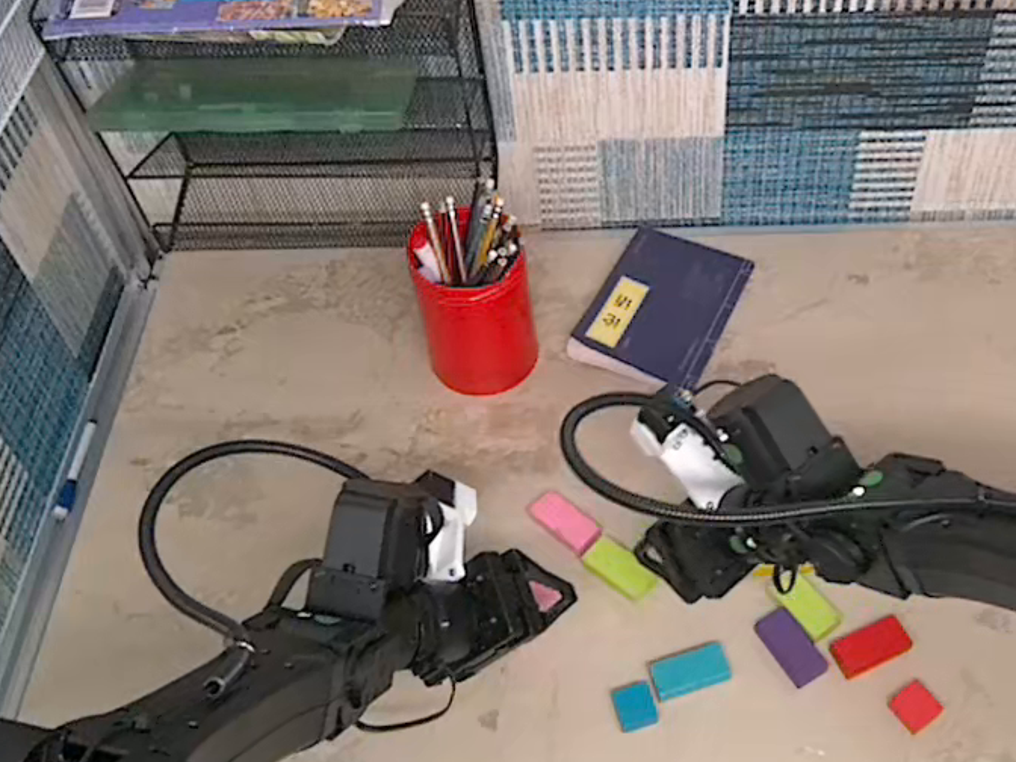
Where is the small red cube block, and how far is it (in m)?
(912, 703), 0.908 m
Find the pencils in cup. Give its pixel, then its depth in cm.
(477, 241), 104.7 cm
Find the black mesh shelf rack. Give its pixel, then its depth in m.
(241, 103), 0.953 m
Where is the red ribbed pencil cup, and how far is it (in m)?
(481, 336), 1.081 m
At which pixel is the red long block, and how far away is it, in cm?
(883, 638), 93.6 cm
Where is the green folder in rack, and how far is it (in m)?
(148, 97), 1.017 m
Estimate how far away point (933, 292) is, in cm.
119.7
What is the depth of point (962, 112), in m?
1.178
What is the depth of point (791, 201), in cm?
125.4
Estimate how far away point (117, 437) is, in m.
1.088
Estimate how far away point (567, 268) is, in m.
1.209
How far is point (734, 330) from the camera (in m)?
1.160
